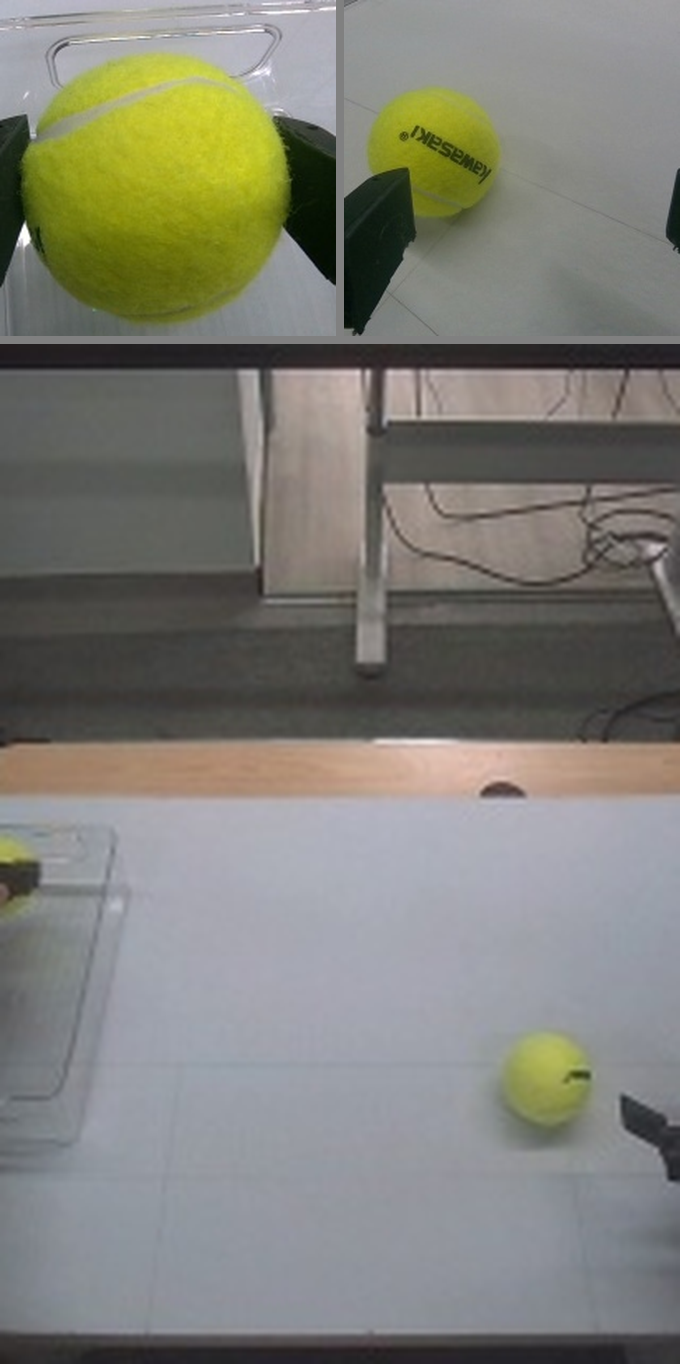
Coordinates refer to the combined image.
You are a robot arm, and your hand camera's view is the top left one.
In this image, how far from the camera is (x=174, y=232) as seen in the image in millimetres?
75

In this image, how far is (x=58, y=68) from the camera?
0.131 m

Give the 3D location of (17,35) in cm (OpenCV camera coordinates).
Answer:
(-4.8, -4.2, 11.0)

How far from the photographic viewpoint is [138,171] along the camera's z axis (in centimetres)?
7.3

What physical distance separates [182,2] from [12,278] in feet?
0.586

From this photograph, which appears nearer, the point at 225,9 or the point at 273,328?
the point at 225,9

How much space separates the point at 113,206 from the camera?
0.074 meters

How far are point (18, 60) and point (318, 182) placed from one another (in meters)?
0.102

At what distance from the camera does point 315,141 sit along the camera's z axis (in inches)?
3.72

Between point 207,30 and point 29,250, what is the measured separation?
11.2cm

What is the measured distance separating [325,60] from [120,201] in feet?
0.413

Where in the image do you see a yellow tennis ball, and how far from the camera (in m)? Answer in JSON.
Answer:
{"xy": [151, 182], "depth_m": 0.073}

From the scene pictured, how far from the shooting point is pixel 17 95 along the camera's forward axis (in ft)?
0.459

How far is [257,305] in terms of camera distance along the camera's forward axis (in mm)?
160

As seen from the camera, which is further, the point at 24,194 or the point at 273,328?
the point at 273,328

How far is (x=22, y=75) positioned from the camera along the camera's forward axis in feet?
0.423

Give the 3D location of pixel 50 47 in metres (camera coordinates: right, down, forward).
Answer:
(-0.040, -0.041, 0.119)

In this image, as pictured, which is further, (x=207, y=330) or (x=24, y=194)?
(x=207, y=330)
